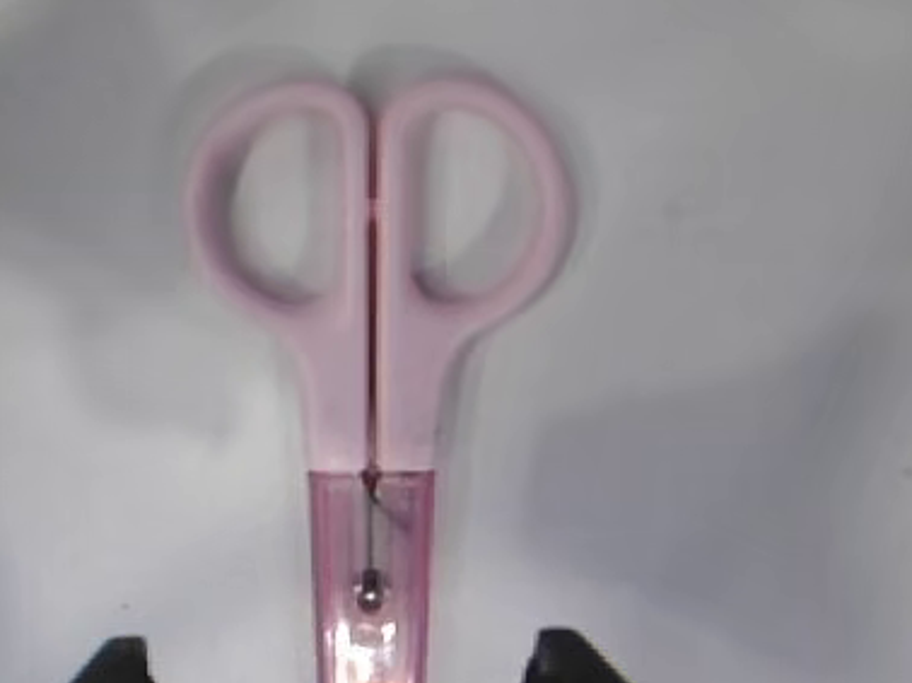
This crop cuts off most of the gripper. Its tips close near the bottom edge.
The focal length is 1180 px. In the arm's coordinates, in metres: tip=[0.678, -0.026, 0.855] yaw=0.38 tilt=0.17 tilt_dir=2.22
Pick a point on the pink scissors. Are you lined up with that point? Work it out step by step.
Pink scissors: pixel (375, 440)
Where the gripper would land: (340, 494)
Error right in the image: about 0.005 m
Error up in the image: about 0.008 m
Image right, in the arm's axes = (cos(yaw), sin(yaw)) = (cos(0.38), sin(0.38)) = (0.929, 0.371)
Image up, in the arm's axes = (-sin(yaw), cos(yaw)) = (-0.371, 0.929)
Move = error right * image right + error up * image up = 0.005 * (0.929, 0.371) + 0.008 * (-0.371, 0.929) = (0.002, 0.009) m
New position = tip + move = (0.678, -0.026) + (0.002, 0.009) = (0.680, -0.017) m
Distance to move = sqrt(0.002^2 + 0.009^2) = 0.009 m
Lined up (within 0.02 m)? 0.009 < 0.02, so yes
